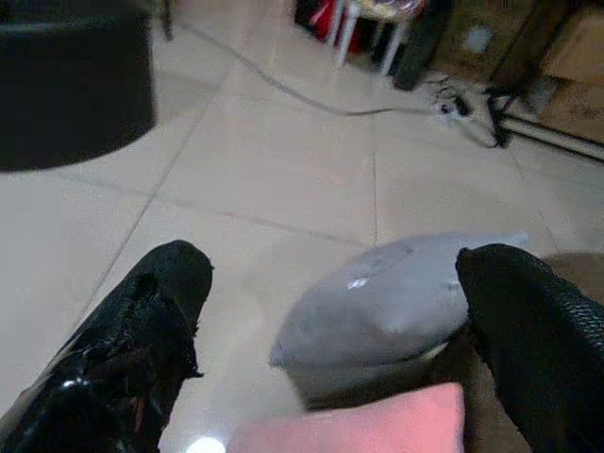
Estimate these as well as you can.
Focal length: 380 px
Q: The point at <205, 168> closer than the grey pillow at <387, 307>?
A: No
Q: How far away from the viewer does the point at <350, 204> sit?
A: Roughly 105 centimetres
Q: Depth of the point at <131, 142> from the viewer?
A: Roughly 104 centimetres
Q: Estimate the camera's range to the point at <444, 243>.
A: Roughly 51 centimetres
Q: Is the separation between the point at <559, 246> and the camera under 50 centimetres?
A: No
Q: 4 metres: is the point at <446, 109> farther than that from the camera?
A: No
